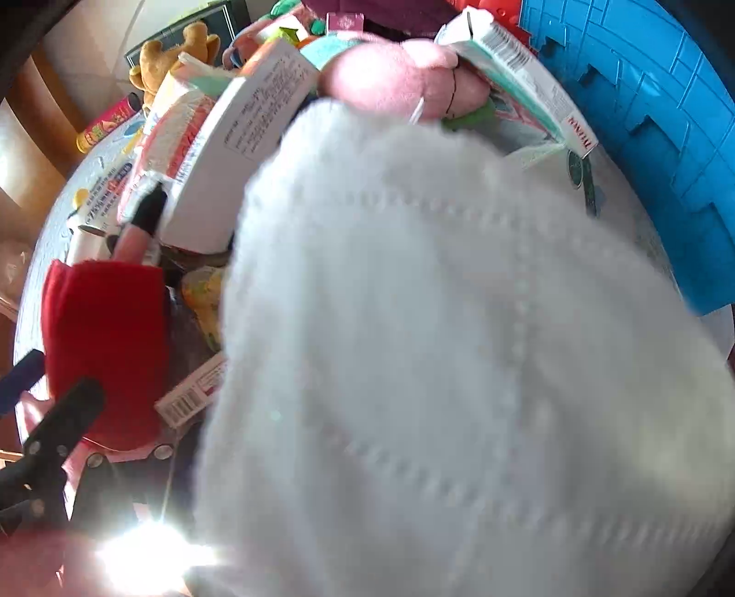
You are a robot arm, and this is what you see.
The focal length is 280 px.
Give me the direct distance from the point at (363,85) to the point at (454,129). [millimetres] -> 104 mm.
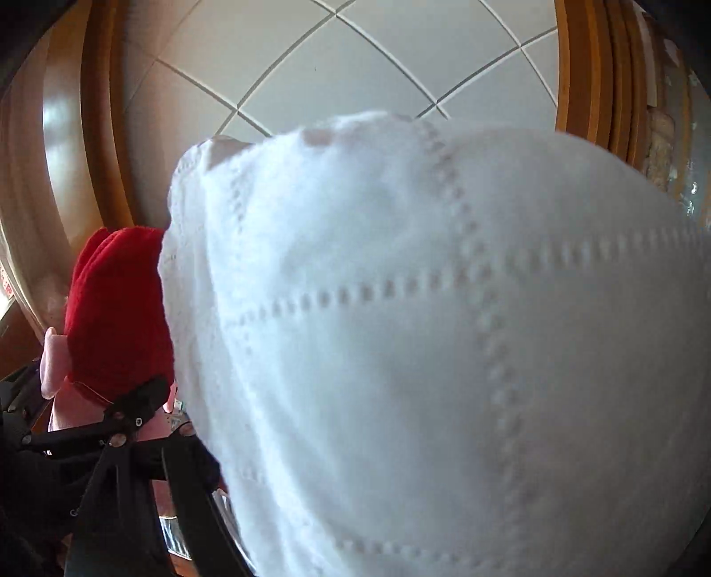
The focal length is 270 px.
Give me the direct distance from the point at (445,85) to the point at (342,83). [millimetres] -> 304 mm.
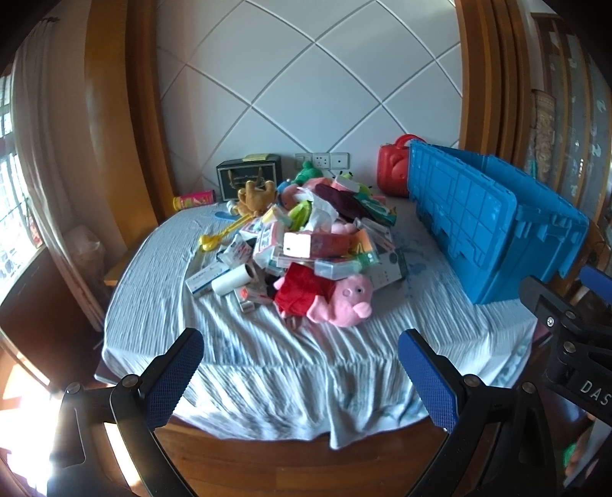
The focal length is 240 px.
Give me the direct distance from the point at (391,267) to the point at (389,307). [millimetres] -> 102 mm.
